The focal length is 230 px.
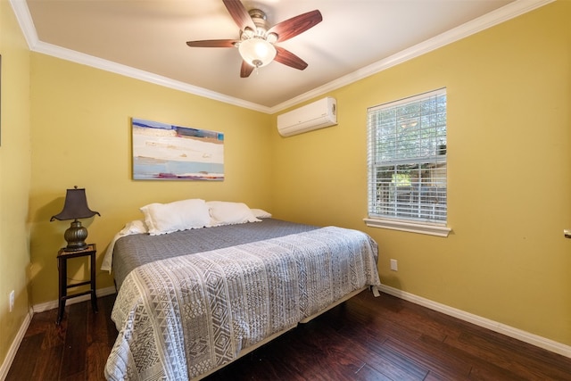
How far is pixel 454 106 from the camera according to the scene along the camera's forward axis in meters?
2.05

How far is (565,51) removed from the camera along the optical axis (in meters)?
1.57

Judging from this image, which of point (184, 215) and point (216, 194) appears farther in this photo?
point (216, 194)

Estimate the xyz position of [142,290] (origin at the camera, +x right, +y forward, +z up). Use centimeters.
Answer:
(-68, 110, -47)

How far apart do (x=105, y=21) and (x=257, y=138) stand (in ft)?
7.31

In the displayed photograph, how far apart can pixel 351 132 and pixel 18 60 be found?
3059mm

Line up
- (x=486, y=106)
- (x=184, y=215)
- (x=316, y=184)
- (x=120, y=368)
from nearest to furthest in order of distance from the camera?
(x=120, y=368), (x=486, y=106), (x=184, y=215), (x=316, y=184)

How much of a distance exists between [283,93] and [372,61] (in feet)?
4.14

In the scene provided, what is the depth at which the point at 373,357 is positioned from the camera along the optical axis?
5.18ft

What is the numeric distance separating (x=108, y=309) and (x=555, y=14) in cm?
430

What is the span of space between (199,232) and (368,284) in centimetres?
171

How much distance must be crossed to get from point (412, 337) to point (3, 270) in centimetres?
284

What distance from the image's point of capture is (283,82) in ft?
9.73

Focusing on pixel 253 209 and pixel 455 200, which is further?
pixel 253 209

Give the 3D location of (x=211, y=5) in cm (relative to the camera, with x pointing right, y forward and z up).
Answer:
(-54, 171, 135)

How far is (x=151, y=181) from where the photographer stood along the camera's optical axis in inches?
110

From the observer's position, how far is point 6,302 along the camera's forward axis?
1.51 m

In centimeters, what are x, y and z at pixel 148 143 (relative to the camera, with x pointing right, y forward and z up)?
(-161, 273, 55)

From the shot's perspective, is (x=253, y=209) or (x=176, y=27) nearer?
(x=176, y=27)

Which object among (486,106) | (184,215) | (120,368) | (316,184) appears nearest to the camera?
(120,368)

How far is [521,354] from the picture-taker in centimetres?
159

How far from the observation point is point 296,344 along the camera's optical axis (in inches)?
66.6

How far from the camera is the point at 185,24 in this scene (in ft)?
6.28
